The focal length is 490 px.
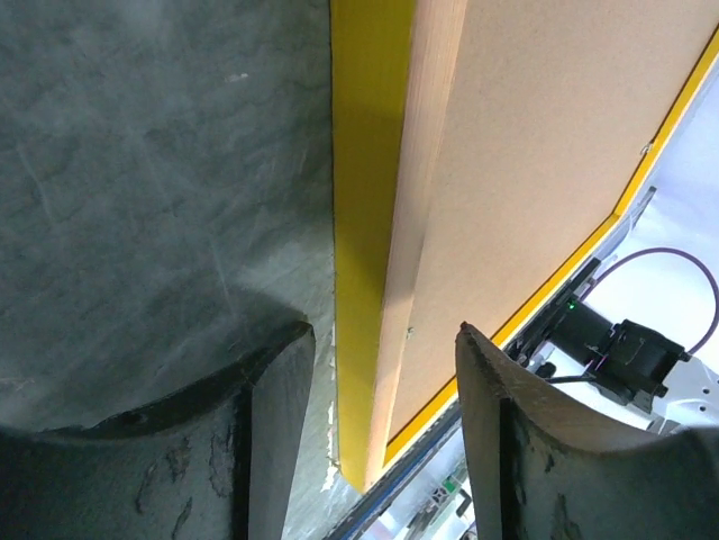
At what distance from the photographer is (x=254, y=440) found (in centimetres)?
9.0

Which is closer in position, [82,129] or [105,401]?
[82,129]

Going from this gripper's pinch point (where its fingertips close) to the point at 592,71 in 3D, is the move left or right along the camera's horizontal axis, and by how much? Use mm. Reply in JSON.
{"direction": "right", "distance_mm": 87}

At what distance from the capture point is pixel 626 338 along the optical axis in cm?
52.9

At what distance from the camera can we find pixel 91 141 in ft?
0.241

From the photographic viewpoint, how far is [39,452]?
0.142 ft

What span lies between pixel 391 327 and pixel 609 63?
14.8 cm

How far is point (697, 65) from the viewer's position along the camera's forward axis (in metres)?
0.311

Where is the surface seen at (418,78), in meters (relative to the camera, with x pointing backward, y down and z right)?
(-0.086, -0.034, 0.011)

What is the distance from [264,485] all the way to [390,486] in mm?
381

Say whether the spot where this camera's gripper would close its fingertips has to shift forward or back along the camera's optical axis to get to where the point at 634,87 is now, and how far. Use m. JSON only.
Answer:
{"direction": "forward", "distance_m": 0.091}

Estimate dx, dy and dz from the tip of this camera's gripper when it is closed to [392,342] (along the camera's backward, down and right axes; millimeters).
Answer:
(-10, 5, 4)

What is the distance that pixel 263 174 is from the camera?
0.336 ft

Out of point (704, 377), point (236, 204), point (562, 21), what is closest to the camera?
point (236, 204)

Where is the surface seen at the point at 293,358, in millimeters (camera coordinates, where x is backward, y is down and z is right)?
(-122, 22, -16)

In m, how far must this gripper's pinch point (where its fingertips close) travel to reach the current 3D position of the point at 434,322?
0.072

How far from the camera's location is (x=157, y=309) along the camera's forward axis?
10.3 centimetres

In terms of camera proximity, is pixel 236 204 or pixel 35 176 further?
pixel 236 204

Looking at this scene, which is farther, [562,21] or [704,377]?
[704,377]

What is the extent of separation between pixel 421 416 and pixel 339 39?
241mm

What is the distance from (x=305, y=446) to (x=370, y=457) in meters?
0.034

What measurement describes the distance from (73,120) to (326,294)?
9.0cm

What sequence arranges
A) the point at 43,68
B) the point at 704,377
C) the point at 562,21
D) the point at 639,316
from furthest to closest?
the point at 639,316
the point at 704,377
the point at 562,21
the point at 43,68

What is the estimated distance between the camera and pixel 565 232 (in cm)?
31.6

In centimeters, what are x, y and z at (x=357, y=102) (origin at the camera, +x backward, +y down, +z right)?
(-9.8, -3.4, 0.0)

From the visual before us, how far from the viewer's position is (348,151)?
0.109 m

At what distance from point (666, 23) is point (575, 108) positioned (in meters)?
0.080
